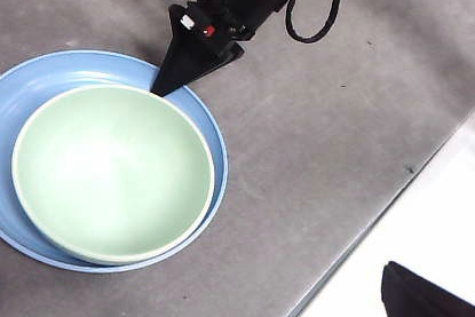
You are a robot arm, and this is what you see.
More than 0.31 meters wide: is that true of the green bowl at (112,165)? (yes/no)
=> No.
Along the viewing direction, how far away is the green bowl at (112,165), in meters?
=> About 0.415 meters.
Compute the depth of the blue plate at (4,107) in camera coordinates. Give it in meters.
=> About 0.411 meters.
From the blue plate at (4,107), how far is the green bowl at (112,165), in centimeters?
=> About 9.7 centimeters.
